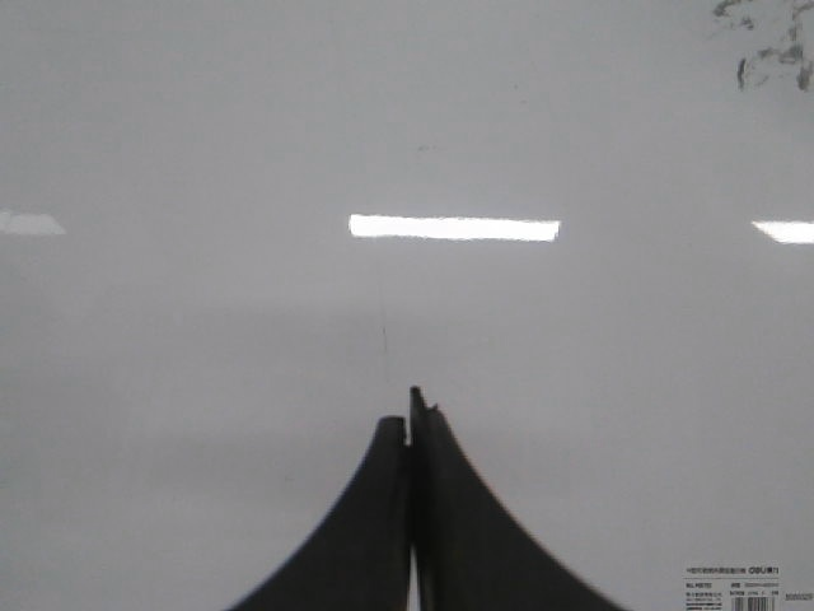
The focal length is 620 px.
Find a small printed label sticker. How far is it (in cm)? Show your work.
Location: (748, 588)
Edges: (684, 587), (781, 587)
Size in pixels = 781 - 684 = 97 px
Physical size: about 4.5 cm
Depth = focal length * physical size / size in pixels = 620 * 4.5 / 97 = 28.8 cm
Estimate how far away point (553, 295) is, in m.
0.310
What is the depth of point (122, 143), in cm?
31.6
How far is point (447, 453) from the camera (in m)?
0.096
